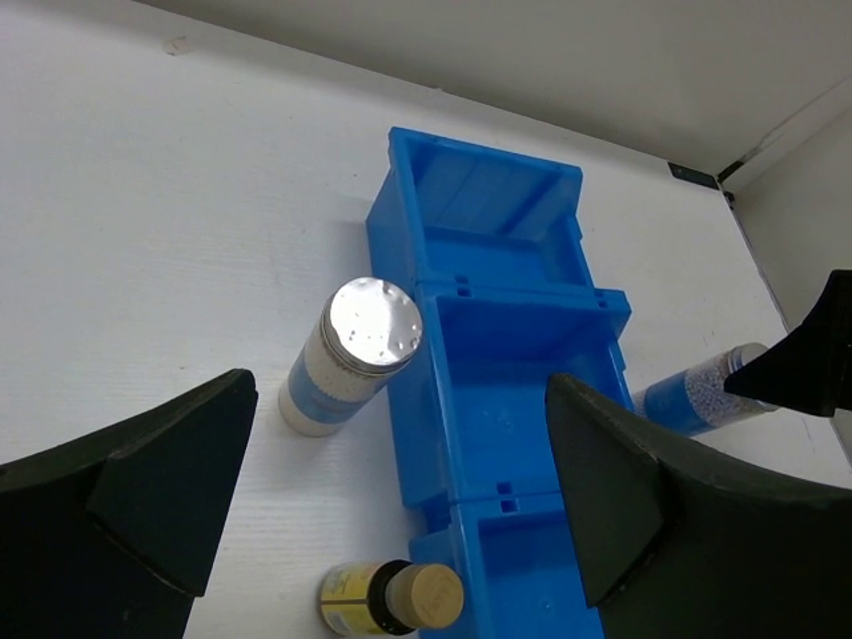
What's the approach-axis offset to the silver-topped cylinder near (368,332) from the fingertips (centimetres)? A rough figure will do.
approx. 10 centimetres
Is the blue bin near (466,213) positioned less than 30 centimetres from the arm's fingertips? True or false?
false
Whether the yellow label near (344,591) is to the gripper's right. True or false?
false
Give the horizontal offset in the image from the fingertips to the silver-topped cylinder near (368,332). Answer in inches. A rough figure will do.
1 inch to the left
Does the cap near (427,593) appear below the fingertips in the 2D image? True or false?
true
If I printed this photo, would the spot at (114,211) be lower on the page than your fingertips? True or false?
false
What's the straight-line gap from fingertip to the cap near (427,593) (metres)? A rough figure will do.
approx. 0.14 metres
